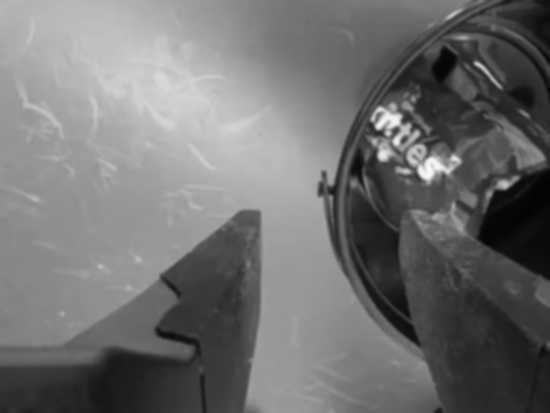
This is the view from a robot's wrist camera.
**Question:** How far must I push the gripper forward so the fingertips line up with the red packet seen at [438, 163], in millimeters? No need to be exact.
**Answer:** ~128 millimeters

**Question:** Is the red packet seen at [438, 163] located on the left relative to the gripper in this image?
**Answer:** No

